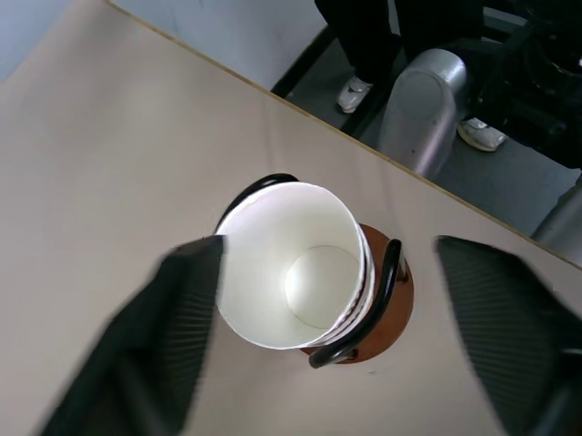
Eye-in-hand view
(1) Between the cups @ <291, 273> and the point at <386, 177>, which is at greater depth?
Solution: The point at <386, 177>.
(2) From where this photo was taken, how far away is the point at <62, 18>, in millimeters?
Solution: 454 mm.
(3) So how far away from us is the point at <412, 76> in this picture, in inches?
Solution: 14.4 in.
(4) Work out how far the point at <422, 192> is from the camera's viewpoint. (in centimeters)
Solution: 27.7 cm.
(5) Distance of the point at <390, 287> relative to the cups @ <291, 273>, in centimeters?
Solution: 9.8 cm.
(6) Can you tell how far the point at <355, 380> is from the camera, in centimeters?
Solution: 25.0 cm.
